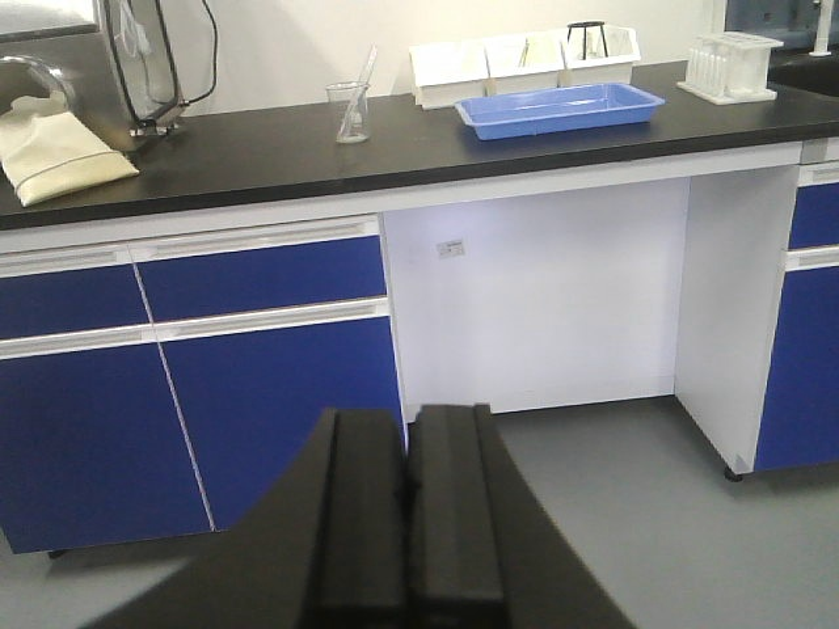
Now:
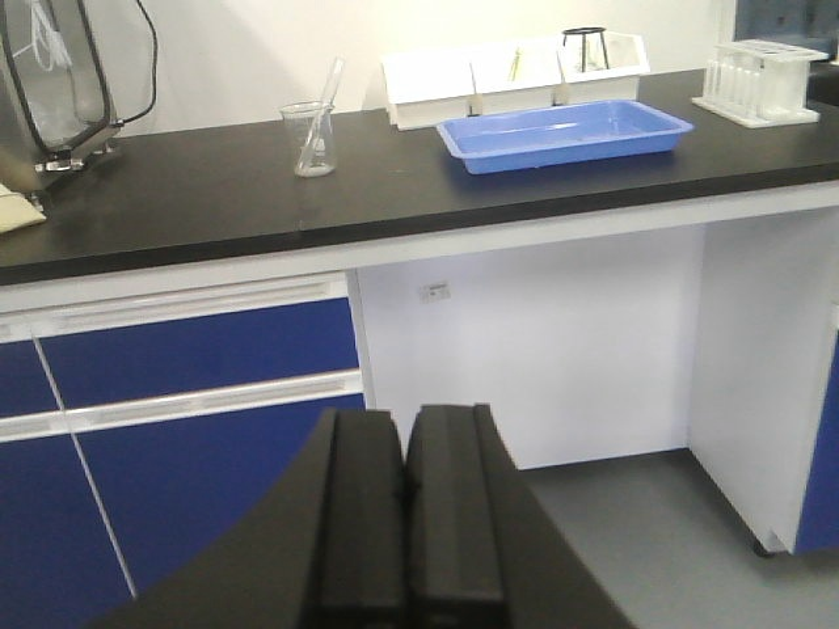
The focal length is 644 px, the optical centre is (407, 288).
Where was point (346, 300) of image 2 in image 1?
[378, 238]
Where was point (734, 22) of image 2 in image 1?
[724, 19]
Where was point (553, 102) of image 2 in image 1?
[557, 85]
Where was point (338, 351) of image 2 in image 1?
[371, 280]
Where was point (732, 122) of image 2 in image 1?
[704, 100]
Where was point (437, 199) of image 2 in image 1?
[453, 157]
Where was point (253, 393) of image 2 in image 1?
[302, 314]
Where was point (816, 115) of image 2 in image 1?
[774, 94]
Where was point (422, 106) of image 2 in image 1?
[444, 89]
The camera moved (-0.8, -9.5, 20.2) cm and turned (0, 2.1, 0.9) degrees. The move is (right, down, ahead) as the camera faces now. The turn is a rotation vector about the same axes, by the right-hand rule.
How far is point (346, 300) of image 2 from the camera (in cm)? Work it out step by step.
Same point in image 1: (378, 238)
Lens distortion: small
Corrected for the turn = (378, 238) rotated by (0, -2.1, -0.9) degrees = (354, 239)
Shift in y = 239 - 300 = -61 px
Pixels from centre = 239 - 288 = -49 px
Depth = (focal length × move down - pixels from centre × move ahead) / shift = (644 × (-9.5) - (-49) × 20.2) / (-61) = (-6118 - (-989.8)) / (-61) = -5128.2 / (-61) = 84.1 cm
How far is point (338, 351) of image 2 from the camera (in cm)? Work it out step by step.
Same point in image 1: (371, 280)
Lens distortion: small
Corrected for the turn = (371, 280) rotated by (0, -2.1, -0.9) degrees = (347, 281)
Shift in y = 281 - 351 = -70 px
Pixels from centre = 281 - 288 = -7 px
Depth = (focal length × move down - pixels from centre × move ahead) / shift = (644 × (-9.5) - (-7) × 20.2) / (-70) = (-6118 - (-141.4)) / (-70) = -5976.6 / (-70) = 85.4 cm
